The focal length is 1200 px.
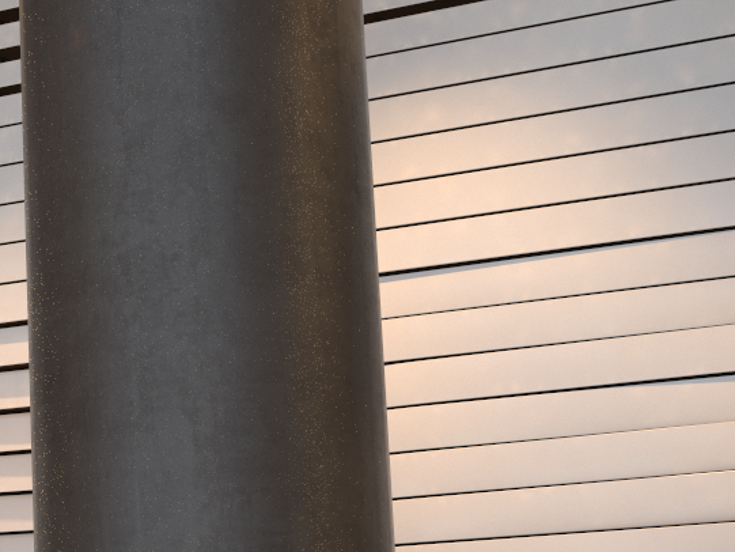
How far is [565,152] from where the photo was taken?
4.75 metres

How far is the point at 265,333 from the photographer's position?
3.66 feet

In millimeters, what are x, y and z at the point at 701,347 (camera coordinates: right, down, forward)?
(1206, 263, 4417)

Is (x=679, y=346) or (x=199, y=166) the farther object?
(x=679, y=346)

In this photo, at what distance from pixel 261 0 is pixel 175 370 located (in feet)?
1.22

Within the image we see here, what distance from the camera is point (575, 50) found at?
484 centimetres

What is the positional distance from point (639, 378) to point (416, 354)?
0.85 metres

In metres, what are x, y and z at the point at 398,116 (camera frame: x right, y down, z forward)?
(0.12, -0.63, 4.97)

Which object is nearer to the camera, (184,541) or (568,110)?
(184,541)

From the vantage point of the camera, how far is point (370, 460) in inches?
46.1

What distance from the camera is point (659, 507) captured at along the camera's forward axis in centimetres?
415

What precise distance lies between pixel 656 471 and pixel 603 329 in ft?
1.92

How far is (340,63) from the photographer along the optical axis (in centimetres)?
126

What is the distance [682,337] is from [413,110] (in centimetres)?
140

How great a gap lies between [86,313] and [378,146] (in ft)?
12.7

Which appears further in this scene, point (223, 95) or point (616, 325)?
point (616, 325)

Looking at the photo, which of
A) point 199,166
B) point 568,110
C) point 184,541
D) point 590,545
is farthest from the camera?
point 568,110

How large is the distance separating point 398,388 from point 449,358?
9.0 inches

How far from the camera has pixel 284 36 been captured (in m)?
1.21

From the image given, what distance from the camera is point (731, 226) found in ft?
14.9

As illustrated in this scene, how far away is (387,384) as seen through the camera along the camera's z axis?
187 inches

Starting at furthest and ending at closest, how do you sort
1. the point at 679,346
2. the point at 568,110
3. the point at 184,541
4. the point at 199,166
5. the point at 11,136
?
the point at 11,136
the point at 568,110
the point at 679,346
the point at 199,166
the point at 184,541

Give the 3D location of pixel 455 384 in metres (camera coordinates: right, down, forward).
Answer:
(0.34, 0.42, 4.65)
